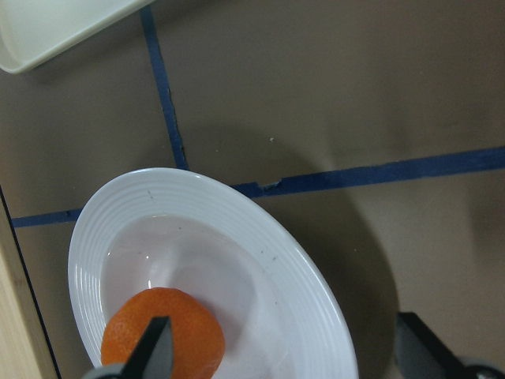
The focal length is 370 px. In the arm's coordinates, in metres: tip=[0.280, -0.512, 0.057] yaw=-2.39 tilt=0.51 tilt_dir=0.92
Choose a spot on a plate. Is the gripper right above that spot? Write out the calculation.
Plate: pixel (260, 236)
Spot straight below the gripper: (306, 292)
Error right in the picture: about -0.026 m
Error up in the picture: about 0.027 m
Picture right, in the arm's axes = (cos(yaw), sin(yaw)) = (cos(-2.39), sin(-2.39)) = (-0.731, -0.683)
Picture up, in the arm's axes = (-sin(yaw), cos(yaw)) = (0.683, -0.731)
Move = error right * picture right + error up * picture up = -0.026 * (-0.731, -0.683) + 0.027 * (0.683, -0.731) = (0.037, -0.002) m
Goal = tip + move = (0.280, -0.512) + (0.037, -0.002) = (0.317, -0.514) m
Length of the move = sqrt(0.037^2 + (-0.002)^2) = 0.037 m
Lined up (within 0.02 m)? 0.037 >= 0.02, so no
